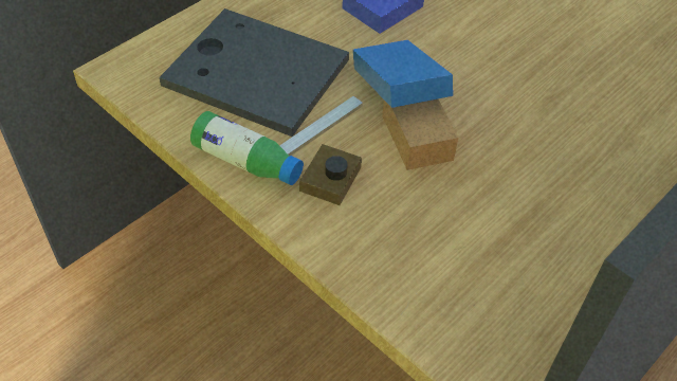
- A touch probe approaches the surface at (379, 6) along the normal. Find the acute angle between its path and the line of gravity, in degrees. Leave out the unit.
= 0
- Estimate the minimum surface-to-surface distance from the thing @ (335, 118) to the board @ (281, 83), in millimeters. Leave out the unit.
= 5
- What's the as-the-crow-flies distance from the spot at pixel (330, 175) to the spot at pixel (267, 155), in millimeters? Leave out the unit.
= 72
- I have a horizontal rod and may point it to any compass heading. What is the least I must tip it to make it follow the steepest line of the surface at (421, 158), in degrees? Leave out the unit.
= 90
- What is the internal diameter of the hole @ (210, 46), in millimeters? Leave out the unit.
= 33
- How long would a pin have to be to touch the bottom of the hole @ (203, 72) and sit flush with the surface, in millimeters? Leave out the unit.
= 12
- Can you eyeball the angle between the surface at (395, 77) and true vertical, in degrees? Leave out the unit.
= 66
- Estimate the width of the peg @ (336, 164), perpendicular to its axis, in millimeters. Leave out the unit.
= 24
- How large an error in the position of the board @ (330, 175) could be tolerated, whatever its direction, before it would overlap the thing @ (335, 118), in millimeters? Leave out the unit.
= 23
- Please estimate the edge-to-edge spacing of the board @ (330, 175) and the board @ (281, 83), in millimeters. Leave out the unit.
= 44
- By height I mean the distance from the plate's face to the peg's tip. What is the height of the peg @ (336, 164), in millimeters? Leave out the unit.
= 13
